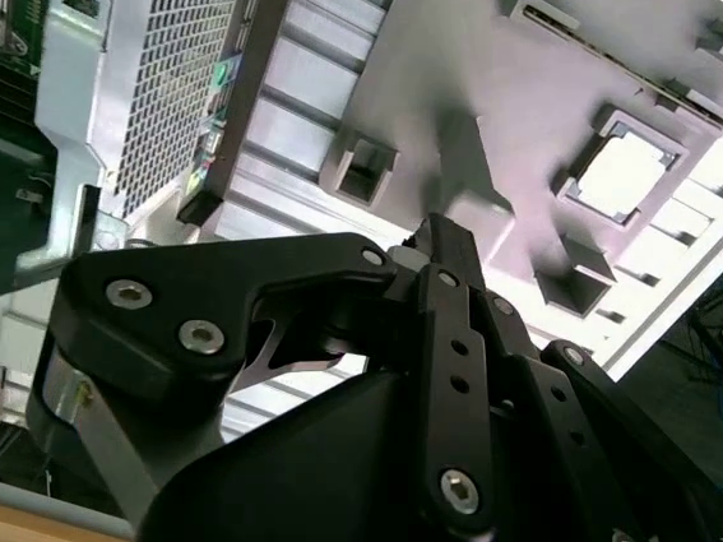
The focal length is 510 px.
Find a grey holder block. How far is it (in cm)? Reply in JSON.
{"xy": [576, 292], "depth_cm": 36.1}
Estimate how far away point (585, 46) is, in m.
0.275
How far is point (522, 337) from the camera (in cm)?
12.1
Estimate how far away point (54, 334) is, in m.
0.075
